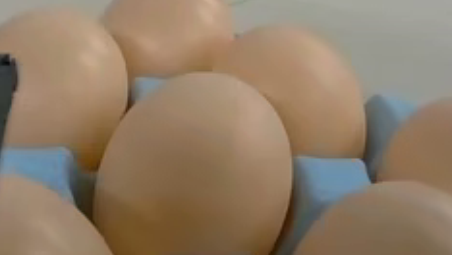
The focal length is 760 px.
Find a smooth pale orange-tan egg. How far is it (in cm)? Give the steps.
Pixel: (196, 174)
Edge pixels: (97, 182), (289, 162)
Size in the image = sqrt((289 - 97)^2 + (182 - 162)^2) = 193 px
Actual size: about 4.0 cm
Depth = focal length * actual size / size in the image = 760 * 4.0 / 193 = 15.8 cm
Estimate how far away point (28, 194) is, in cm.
12.9
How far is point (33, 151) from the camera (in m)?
0.16
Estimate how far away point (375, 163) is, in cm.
18.3
